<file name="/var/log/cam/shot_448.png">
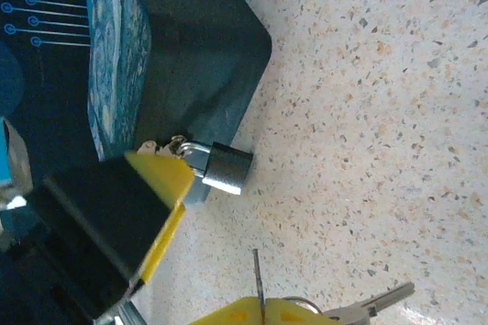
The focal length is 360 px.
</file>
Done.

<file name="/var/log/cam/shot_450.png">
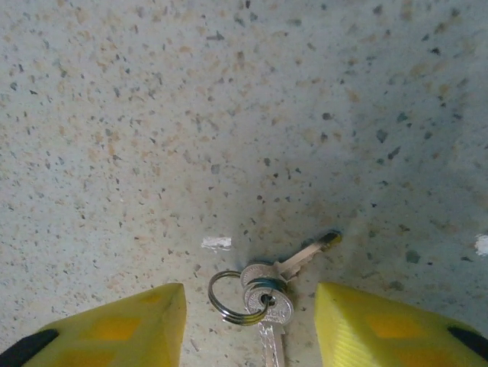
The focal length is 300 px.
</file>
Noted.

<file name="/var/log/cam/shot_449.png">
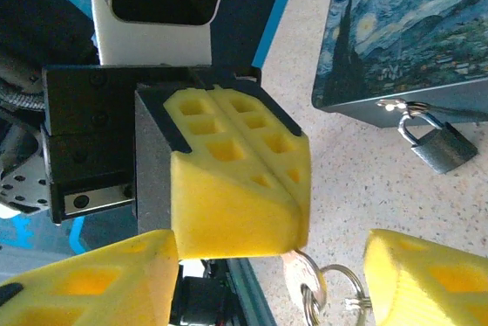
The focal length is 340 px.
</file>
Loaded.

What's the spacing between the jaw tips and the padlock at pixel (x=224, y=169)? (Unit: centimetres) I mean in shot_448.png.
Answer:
roughly 14.9 cm
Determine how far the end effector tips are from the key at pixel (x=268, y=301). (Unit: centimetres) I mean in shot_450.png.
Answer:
It measures 1.1 cm.
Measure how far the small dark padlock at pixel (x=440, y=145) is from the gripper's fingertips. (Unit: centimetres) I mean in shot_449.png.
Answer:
The fingertips are 18.2 cm from the small dark padlock at pixel (x=440, y=145).
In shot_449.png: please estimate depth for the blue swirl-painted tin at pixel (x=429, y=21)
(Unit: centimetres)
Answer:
Maybe 20.2 cm.
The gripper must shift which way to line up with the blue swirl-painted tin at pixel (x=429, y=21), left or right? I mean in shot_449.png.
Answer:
right
